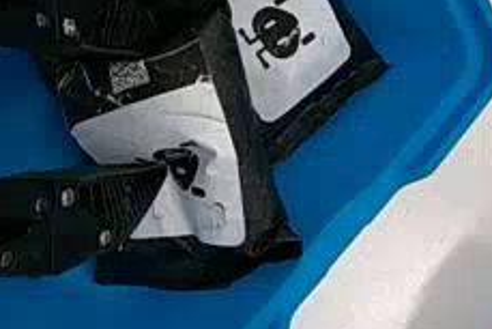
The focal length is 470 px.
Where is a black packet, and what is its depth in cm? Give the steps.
Pixel: (162, 108)
Edge pixels: (134, 61), (206, 286)
Apparent size = √((206 − 134)² + (286 − 61)²) = 236 px
Actual size ≈ 9.5 cm
Distance from the camera = focal length × actual size ÷ apparent size = 470 × 9.5 ÷ 236 = 18.9 cm
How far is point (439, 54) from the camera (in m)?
0.23
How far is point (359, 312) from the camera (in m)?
0.29
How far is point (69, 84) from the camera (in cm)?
18.0
